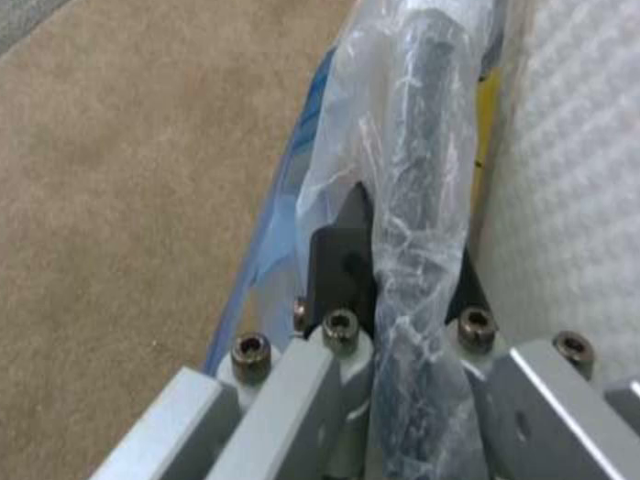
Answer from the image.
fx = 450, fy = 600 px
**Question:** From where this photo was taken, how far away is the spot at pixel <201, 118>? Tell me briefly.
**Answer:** Estimated at 59.1 cm.

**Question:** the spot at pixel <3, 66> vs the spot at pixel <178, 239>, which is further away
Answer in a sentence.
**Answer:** That's the spot at pixel <3, 66>.

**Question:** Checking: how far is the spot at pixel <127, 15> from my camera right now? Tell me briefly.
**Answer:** 67.1 cm or so.

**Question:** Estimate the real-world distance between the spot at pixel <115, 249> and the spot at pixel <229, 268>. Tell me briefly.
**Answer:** Roughly 11.9 cm in a straight line.

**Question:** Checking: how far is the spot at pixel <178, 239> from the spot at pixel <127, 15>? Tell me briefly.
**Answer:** Roughly 33.1 cm.

